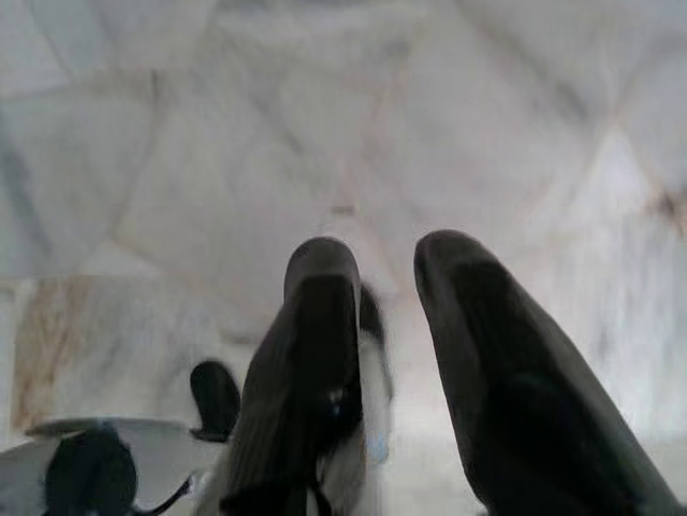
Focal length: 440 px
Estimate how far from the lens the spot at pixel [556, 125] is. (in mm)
623 millimeters.
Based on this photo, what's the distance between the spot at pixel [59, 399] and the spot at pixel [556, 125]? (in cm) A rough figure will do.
90 centimeters.
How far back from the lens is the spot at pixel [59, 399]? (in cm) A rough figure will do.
72 centimeters.
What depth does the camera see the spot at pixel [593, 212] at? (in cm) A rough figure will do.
62 centimeters.
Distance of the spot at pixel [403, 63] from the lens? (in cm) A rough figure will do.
65 centimeters.
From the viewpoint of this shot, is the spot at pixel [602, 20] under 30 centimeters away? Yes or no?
No.
